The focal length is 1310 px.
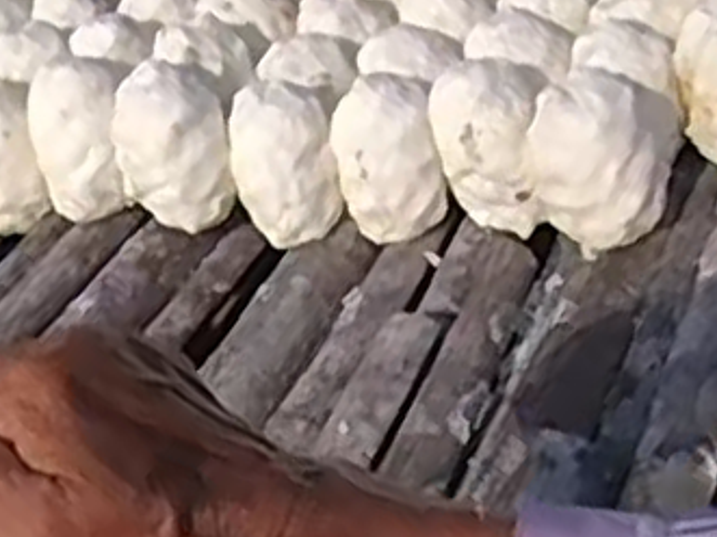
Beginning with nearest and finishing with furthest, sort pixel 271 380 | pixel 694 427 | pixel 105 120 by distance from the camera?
pixel 694 427 < pixel 271 380 < pixel 105 120

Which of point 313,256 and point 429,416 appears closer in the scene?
point 429,416

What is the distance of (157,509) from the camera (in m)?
0.34

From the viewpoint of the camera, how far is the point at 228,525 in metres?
0.35

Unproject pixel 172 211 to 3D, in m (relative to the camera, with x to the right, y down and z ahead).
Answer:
(-0.130, -0.040, 0.914)

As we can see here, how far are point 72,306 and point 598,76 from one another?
381 mm

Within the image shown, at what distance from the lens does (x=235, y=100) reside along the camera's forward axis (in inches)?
36.09

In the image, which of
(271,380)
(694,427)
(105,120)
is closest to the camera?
(694,427)

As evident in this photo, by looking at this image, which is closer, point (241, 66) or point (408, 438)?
point (408, 438)

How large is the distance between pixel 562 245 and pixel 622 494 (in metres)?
0.23

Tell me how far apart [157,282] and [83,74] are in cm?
16.2

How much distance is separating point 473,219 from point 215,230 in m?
0.18

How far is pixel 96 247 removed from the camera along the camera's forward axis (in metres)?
0.92

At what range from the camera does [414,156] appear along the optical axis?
871 millimetres

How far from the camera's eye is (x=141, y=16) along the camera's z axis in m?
1.00

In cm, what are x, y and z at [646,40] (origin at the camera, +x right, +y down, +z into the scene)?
(19.2, -15.2, 86.3)

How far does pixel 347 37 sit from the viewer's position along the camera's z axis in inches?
38.16

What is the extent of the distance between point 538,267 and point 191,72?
0.28 m

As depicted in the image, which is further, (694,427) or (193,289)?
(193,289)

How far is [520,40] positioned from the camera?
903 millimetres

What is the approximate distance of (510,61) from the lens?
884mm

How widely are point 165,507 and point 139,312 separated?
0.55 metres

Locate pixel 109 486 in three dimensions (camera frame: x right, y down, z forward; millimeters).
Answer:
(-64, 56, 340)
